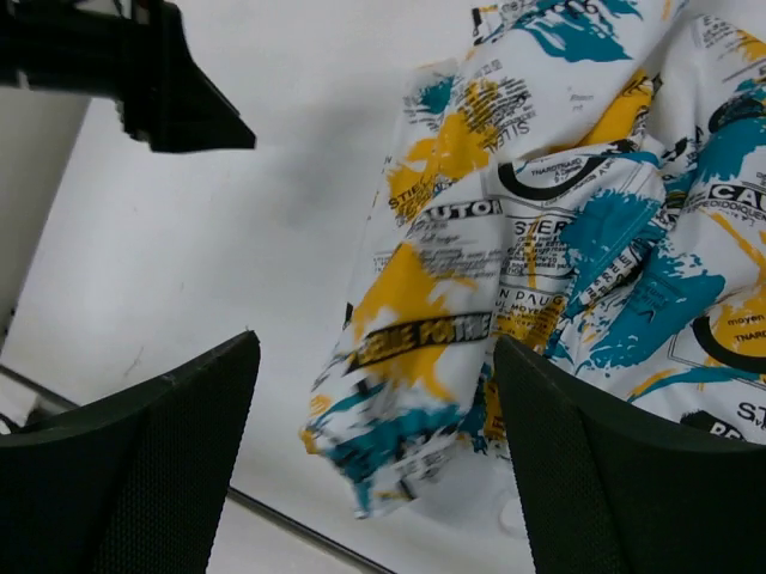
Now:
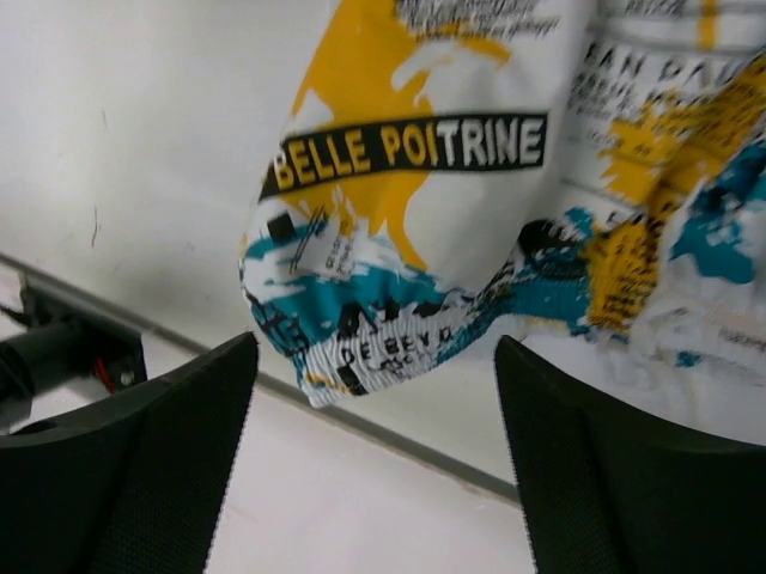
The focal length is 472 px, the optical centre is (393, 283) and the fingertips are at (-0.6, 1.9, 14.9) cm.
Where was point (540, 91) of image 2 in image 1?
[488, 302]
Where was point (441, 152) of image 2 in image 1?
[454, 334]
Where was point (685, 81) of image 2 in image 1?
[526, 301]
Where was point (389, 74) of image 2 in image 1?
[425, 296]
